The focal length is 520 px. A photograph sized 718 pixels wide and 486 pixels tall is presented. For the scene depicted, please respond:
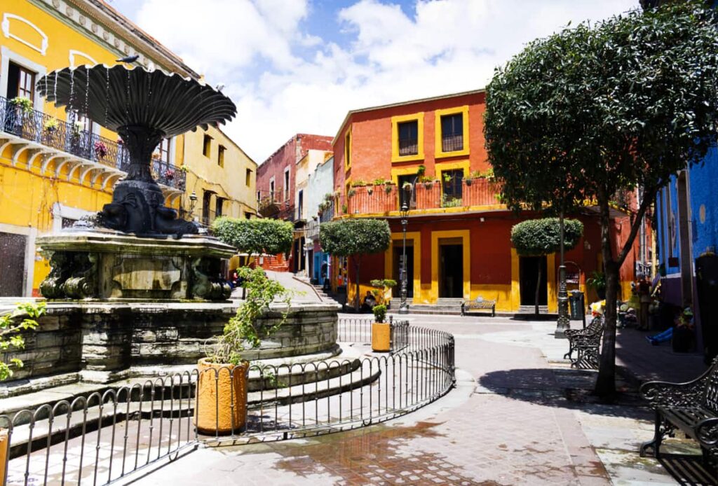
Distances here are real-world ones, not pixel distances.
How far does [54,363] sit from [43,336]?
344 millimetres

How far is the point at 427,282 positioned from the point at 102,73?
21023 mm

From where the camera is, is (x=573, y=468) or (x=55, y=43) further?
(x=55, y=43)

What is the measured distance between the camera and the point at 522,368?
32.3ft

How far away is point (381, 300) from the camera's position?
24625 millimetres

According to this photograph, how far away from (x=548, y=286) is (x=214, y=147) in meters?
19.8

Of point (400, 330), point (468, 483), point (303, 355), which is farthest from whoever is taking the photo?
point (400, 330)

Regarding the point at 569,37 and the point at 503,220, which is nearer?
the point at 569,37

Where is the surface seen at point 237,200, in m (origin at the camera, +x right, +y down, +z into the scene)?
(-8.09, -2.82, 34.53)

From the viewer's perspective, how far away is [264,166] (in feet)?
172

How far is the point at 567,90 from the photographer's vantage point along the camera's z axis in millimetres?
6418

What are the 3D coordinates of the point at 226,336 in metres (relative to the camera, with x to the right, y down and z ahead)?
(-1.33, 0.94, 5.21)

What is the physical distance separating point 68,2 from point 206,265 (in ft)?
53.7

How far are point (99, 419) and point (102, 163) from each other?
17849 mm

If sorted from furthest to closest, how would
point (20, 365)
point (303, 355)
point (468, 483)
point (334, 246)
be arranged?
point (334, 246) > point (303, 355) > point (468, 483) > point (20, 365)

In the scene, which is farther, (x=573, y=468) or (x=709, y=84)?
(x=709, y=84)

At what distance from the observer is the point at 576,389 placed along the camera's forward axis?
7.72 metres

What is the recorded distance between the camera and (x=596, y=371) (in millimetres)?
9367

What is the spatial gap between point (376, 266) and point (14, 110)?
1713cm

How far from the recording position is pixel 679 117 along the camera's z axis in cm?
577

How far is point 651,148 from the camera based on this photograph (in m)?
6.21

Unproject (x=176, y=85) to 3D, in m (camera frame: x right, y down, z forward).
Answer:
(-2.60, -2.25, 7.38)

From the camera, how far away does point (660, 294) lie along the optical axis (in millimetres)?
17453
